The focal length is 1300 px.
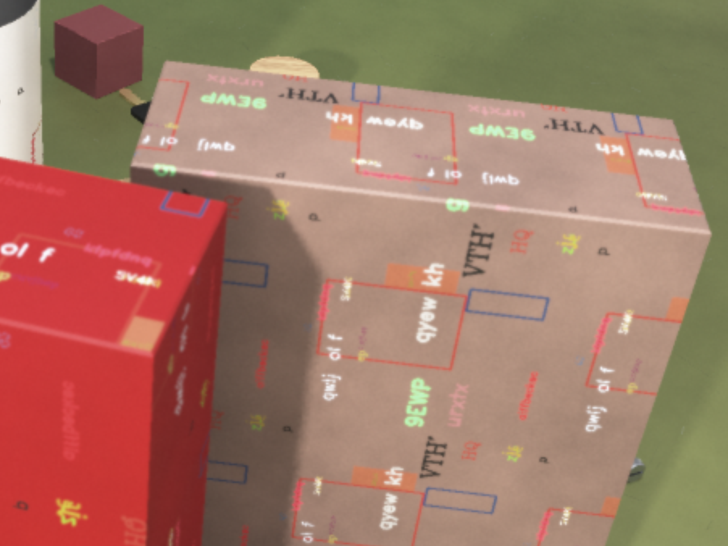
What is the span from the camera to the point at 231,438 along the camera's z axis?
0.408 meters

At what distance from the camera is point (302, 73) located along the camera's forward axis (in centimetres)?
77.6

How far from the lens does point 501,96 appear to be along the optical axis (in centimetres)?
85.2

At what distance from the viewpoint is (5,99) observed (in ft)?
1.763

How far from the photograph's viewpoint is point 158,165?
1.148 ft

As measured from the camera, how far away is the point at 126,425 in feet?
0.954

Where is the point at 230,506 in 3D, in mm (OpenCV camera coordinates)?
(-44, 77, 426)

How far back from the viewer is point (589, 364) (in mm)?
386

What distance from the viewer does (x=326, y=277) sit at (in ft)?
1.213

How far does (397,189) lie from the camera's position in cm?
35.5
